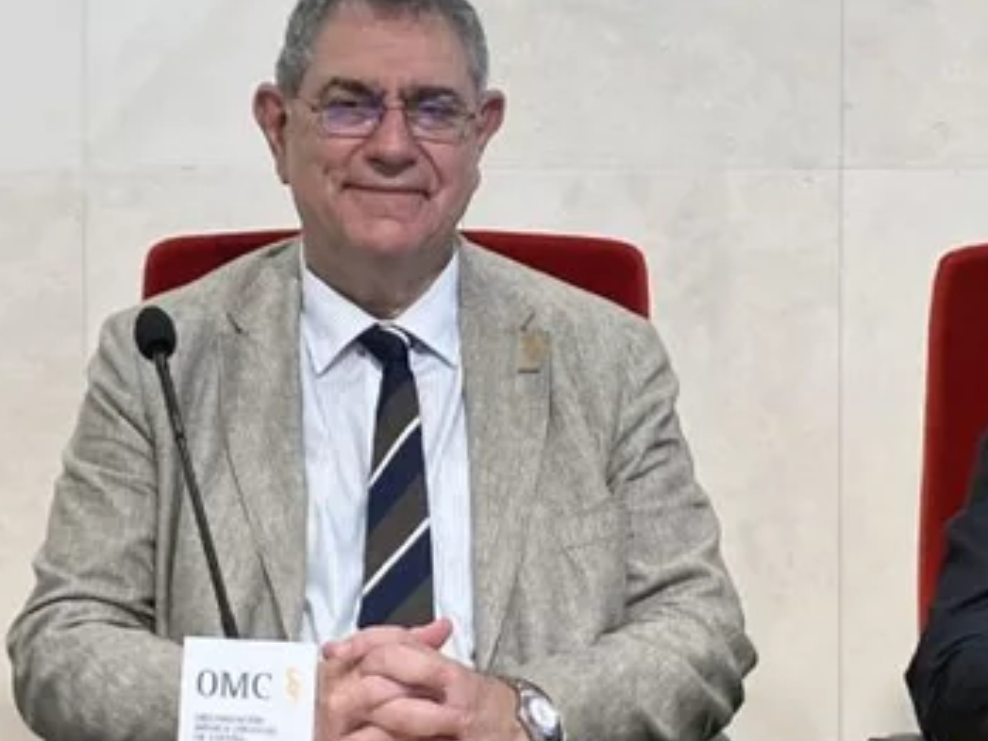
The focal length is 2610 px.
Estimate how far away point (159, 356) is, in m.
2.250
